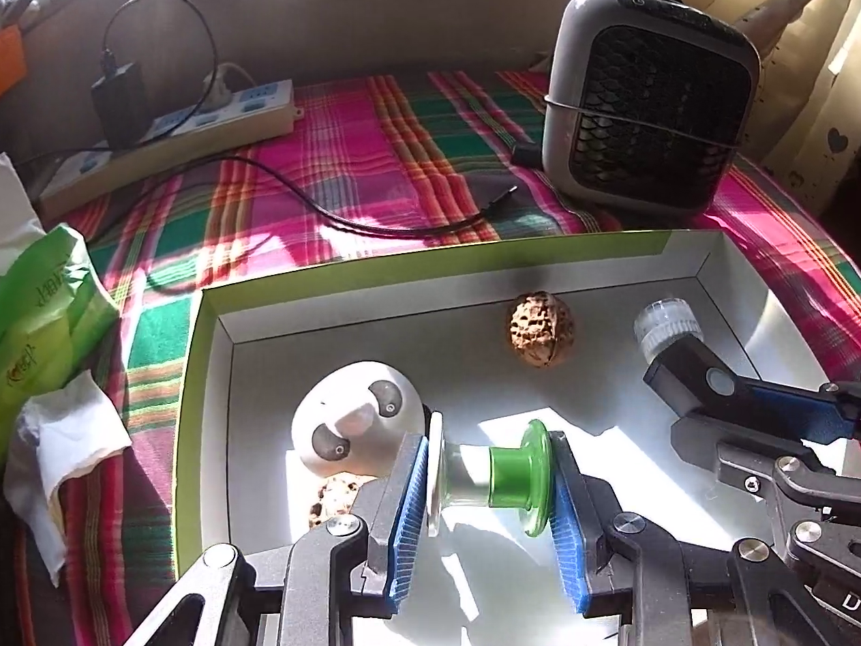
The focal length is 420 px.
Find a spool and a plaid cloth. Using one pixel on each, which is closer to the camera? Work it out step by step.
Spool: at (492, 477), depth ≈ 10.0 cm
Plaid cloth: at (416, 151), depth ≈ 26.5 cm
Comparison: 10.0 < 26.5
Closer to the camera: spool
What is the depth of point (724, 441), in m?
0.115
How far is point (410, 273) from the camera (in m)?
0.156
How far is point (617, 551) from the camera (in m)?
0.072
